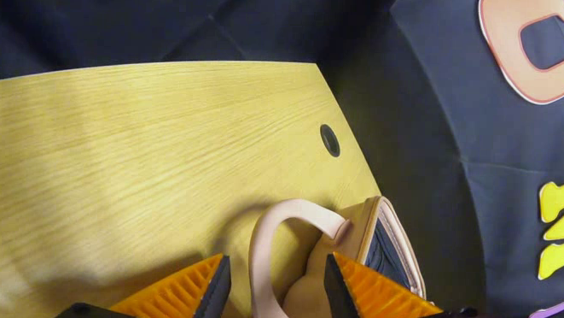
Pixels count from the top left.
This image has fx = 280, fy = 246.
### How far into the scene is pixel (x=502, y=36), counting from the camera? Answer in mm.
299 millimeters

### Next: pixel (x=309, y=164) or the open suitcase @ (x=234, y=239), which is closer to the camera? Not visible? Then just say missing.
missing

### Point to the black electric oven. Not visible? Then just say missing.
missing

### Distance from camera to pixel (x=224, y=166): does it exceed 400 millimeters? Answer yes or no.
No

